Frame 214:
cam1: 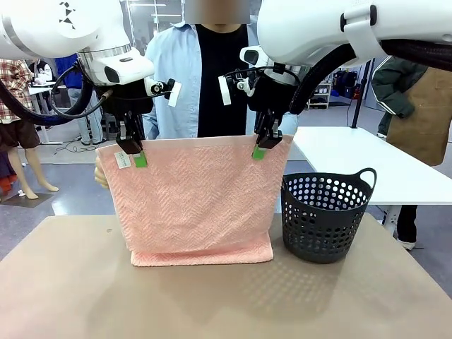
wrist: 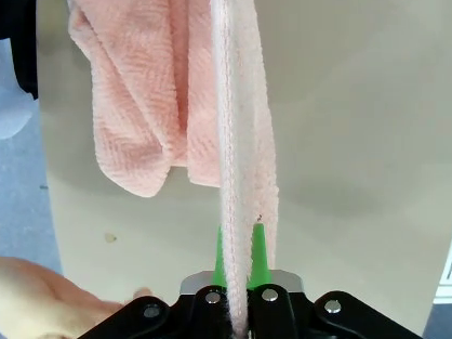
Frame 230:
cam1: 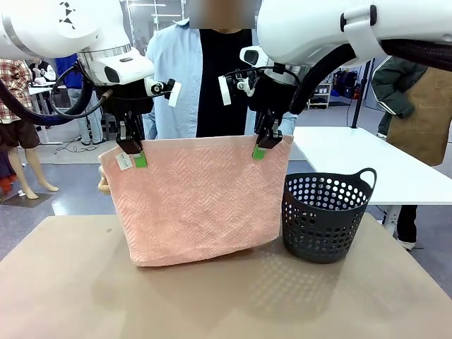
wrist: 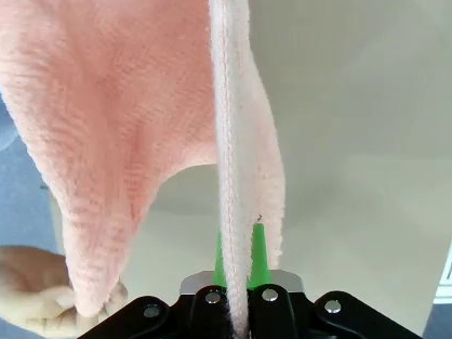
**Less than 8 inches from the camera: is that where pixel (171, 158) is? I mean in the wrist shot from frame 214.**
no

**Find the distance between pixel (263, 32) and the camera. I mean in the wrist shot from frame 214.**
Depth: 17.3 inches.

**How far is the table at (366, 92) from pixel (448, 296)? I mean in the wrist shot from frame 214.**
Close to 19.9 inches.

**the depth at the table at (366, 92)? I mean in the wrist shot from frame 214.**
17.4 inches.

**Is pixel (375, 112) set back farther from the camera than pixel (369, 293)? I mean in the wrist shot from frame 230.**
no

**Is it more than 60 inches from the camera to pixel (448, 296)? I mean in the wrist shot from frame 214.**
no

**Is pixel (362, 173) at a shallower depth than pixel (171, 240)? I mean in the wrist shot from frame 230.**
yes

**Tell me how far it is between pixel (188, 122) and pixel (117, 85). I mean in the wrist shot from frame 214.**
I'd say 3.8 inches.

